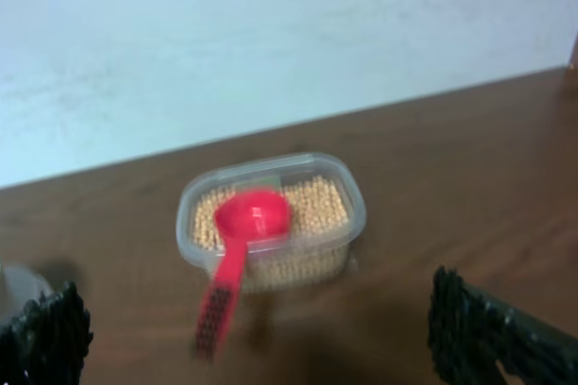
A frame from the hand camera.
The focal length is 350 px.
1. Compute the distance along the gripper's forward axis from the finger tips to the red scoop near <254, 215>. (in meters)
0.204
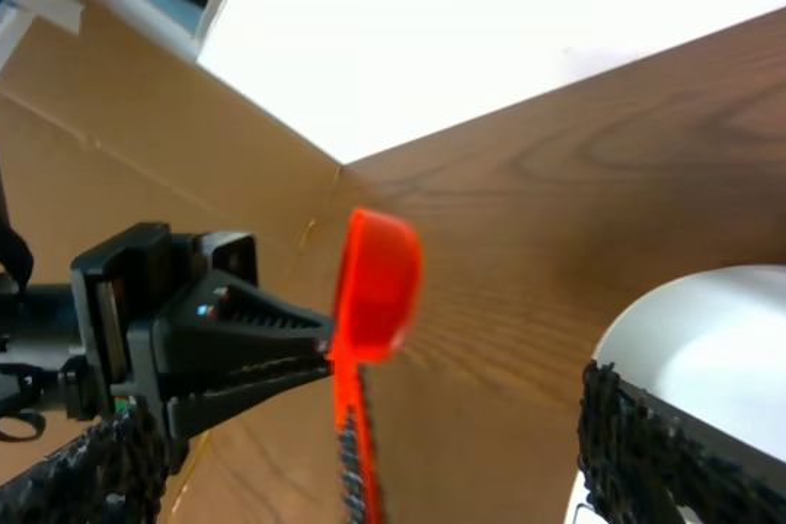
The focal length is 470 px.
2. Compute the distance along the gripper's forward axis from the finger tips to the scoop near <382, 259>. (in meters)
0.093
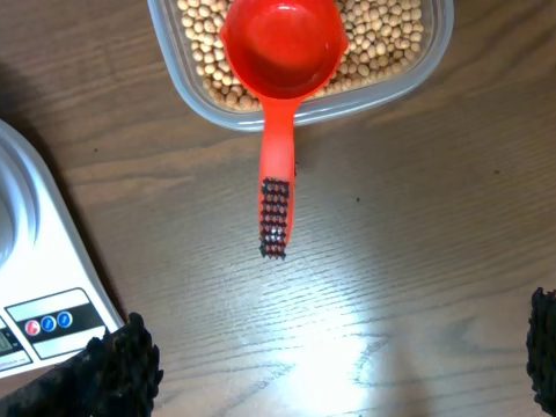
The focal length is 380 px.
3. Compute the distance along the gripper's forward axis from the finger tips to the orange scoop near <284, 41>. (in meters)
0.162
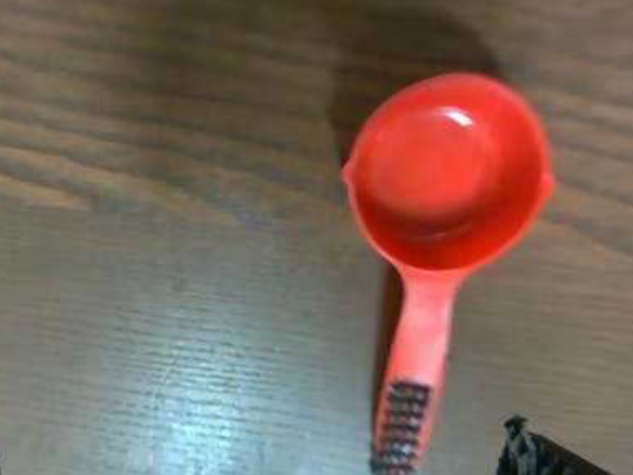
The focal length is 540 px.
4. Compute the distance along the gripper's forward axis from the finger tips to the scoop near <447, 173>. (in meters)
0.124
